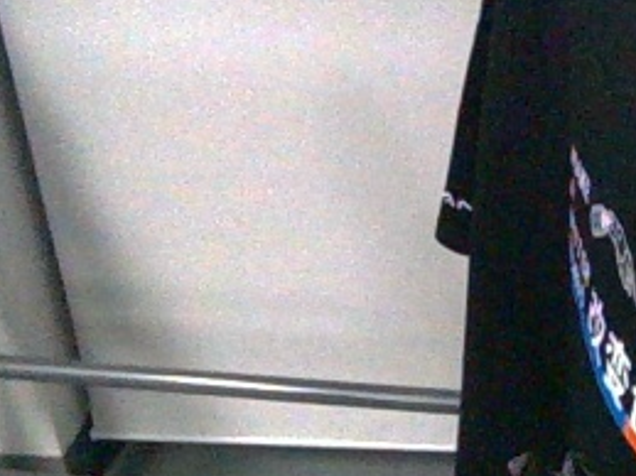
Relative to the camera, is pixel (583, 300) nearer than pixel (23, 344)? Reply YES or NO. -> YES
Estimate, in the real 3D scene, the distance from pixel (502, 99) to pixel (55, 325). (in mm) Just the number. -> 988
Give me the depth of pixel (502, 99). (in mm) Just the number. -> 564
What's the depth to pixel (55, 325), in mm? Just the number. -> 1410
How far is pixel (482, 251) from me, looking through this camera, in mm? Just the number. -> 611
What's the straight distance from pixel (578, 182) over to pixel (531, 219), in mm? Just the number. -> 94
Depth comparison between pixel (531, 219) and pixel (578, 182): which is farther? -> pixel (531, 219)
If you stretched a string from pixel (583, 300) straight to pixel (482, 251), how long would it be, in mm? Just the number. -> 125
